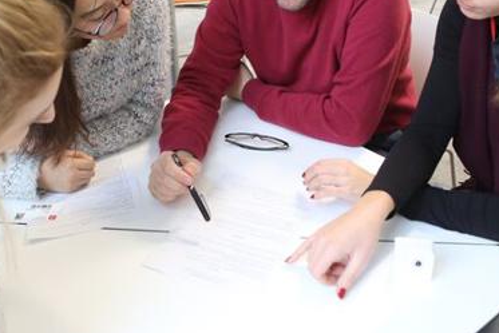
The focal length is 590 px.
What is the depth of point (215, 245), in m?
0.973
